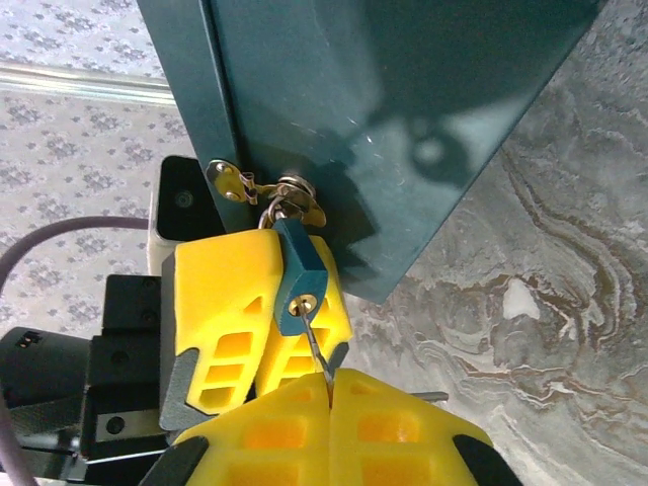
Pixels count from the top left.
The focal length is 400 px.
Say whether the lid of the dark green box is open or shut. The lid of the dark green box appears to be shut.
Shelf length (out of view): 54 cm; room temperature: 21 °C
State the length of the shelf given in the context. The shelf is 54 cm long.
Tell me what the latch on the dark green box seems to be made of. The latch seems to be made of shiny metal.
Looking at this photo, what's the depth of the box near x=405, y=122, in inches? About 3.1 in.
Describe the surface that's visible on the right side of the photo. It is a grey surface with a swirling, marble-like pattern.
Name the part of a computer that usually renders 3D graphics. The graphics card (GPU)
